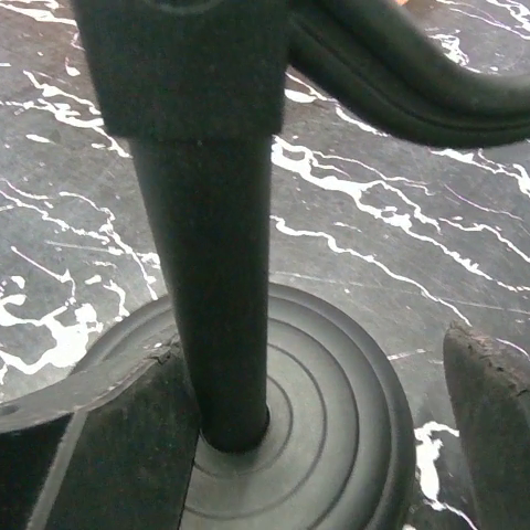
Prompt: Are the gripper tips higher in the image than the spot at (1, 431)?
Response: Yes.

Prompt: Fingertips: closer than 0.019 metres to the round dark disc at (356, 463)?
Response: No.

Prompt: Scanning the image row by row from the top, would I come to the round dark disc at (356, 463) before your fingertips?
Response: No.

